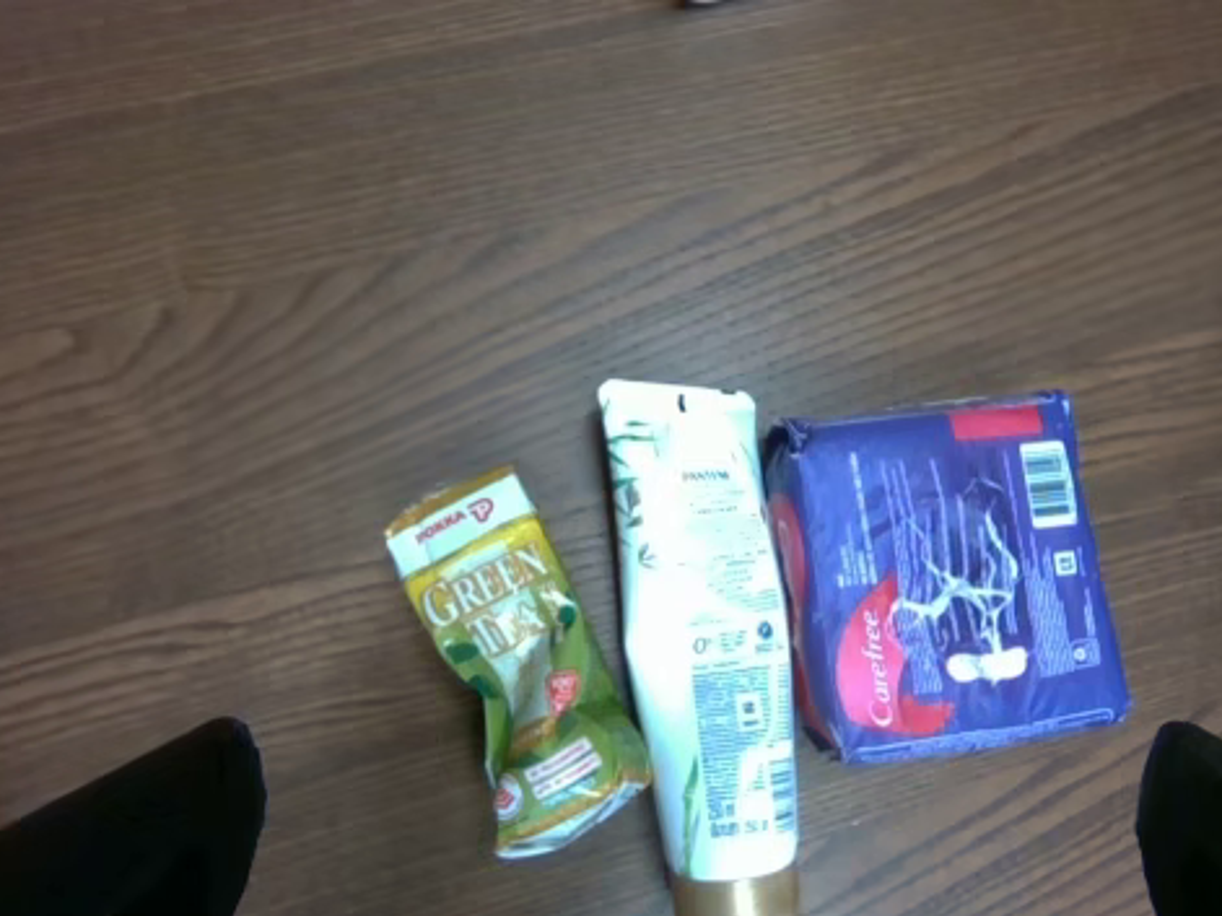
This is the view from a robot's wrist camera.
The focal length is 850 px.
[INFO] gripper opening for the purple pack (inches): 4.7
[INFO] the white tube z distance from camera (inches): 12.5
